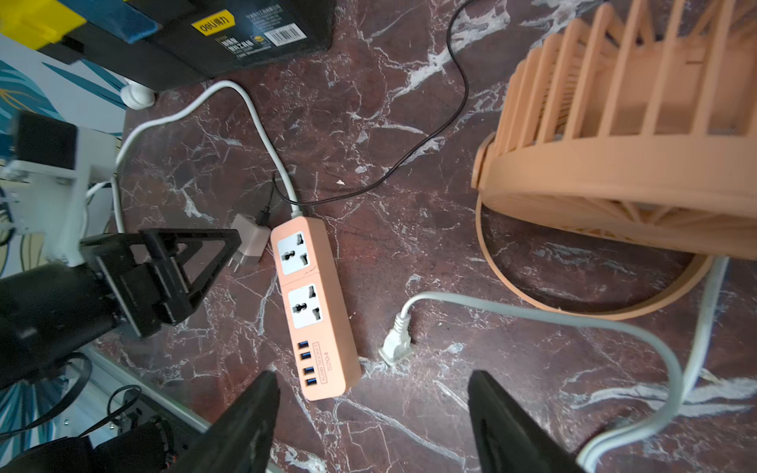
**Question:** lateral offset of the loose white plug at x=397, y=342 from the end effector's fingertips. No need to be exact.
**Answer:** Right 0.02 m

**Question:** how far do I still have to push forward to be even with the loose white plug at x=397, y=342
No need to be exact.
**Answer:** 0.09 m

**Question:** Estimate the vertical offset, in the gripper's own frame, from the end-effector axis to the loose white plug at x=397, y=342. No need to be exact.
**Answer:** Down 0.08 m

